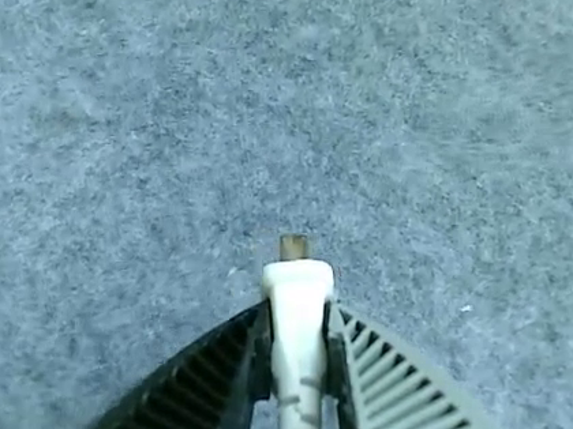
Does the grey carpet located at (85, 70) or the white two-prong plug located at (298, 362) sit farther from the camera?
grey carpet
How far off is pixel (453, 81) from whoever took this picture (millimetres)? Just the number.
194
Guess how far pixel (248, 219) is from the lens. Give it in millimetres. Just the number.
183
How far do you reckon the white two-prong plug located at (298, 362) is from the grey carpet located at (85, 70) (millimetres)? Just the number.
131
